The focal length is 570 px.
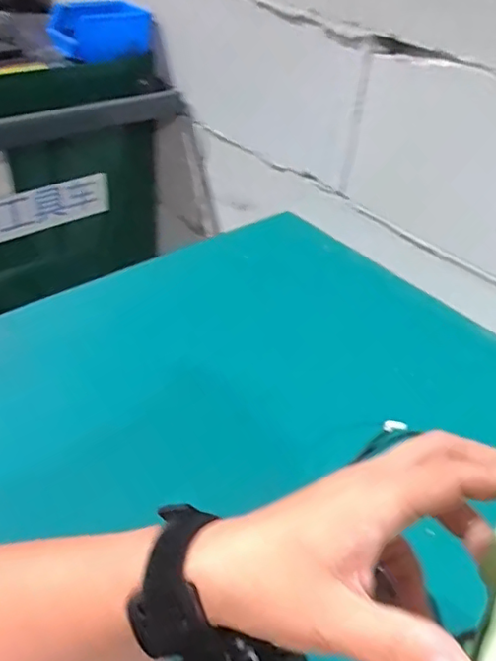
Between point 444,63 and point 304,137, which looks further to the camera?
point 304,137

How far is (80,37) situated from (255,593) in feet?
2.712

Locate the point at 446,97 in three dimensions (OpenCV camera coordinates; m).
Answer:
(0.205, -0.241, 0.581)

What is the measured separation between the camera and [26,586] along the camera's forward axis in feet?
0.966

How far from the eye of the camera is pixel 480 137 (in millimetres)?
579

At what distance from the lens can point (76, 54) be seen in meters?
0.811

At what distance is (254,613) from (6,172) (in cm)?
80.3

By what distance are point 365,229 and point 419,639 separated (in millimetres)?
620

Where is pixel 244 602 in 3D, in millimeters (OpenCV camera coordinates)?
(-2, 106, 223)

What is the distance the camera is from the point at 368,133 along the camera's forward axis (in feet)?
2.224

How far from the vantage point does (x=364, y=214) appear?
736mm

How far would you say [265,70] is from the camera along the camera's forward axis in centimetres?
78.0

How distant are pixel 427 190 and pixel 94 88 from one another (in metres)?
0.523

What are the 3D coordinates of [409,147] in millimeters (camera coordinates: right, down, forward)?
(185, -210, 646)

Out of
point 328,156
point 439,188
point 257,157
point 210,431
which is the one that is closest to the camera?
point 439,188

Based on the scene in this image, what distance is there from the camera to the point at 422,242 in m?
0.683

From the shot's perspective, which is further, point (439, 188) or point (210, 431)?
point (210, 431)

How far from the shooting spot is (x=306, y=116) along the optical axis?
756mm

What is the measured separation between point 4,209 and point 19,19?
0.452 m

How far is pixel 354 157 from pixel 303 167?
0.331 ft

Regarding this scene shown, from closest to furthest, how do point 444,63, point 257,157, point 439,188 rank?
point 444,63 → point 439,188 → point 257,157

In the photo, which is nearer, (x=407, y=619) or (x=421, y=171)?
(x=407, y=619)

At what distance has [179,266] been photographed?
0.728 meters
